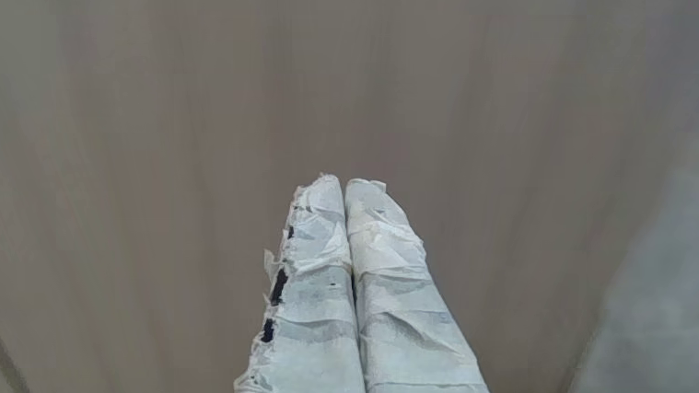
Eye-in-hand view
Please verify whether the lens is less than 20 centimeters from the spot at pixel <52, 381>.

No

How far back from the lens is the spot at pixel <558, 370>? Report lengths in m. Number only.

0.452

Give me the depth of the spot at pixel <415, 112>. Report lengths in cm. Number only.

29.5

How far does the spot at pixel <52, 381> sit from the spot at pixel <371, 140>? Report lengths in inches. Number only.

11.5

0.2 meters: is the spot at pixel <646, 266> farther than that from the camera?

Yes

